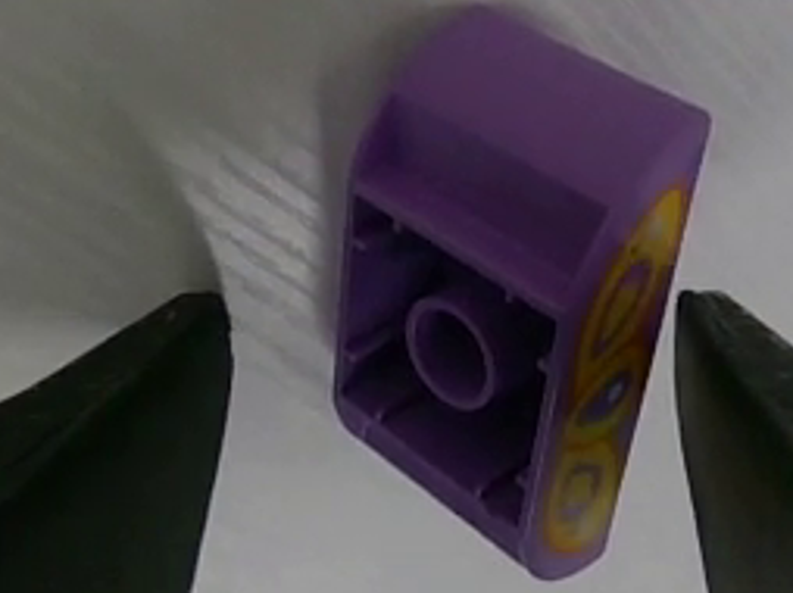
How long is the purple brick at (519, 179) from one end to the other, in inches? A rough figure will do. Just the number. 2
